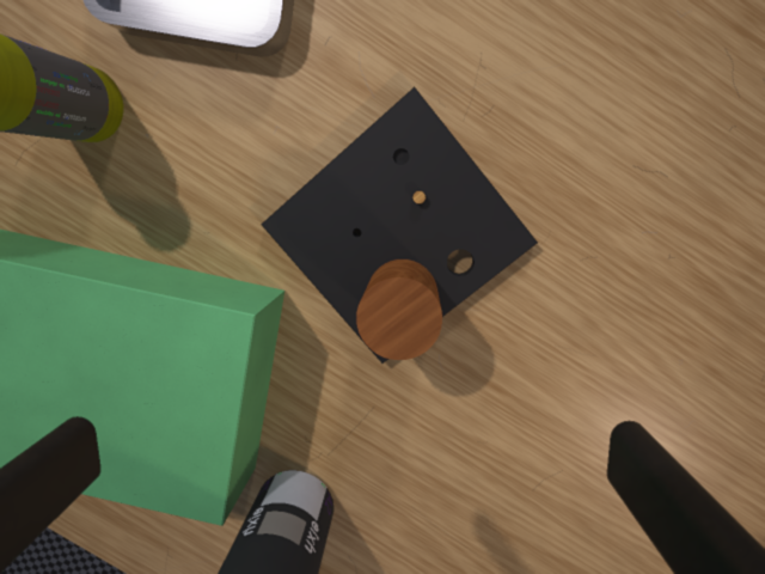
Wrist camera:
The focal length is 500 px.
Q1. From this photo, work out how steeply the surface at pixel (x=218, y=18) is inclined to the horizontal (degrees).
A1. 0

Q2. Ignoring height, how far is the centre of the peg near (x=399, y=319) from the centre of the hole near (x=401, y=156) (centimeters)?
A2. 8

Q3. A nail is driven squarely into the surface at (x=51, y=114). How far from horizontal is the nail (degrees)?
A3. 0

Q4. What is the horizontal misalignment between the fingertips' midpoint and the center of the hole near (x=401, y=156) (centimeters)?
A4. 7

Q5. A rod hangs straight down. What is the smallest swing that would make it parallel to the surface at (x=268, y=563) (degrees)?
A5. 0

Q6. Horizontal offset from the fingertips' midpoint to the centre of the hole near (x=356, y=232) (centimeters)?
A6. 3

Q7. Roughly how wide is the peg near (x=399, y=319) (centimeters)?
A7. 4

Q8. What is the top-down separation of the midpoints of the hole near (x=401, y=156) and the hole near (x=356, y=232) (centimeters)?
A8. 5

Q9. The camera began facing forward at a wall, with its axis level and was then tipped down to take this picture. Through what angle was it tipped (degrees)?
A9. 78

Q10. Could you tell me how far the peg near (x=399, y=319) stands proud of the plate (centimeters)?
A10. 6

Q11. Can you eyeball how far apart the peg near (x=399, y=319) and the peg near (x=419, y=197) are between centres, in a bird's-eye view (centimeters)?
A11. 6

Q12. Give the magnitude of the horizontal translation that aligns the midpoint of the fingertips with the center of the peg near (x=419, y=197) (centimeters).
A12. 5

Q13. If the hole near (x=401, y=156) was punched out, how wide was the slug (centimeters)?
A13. 1

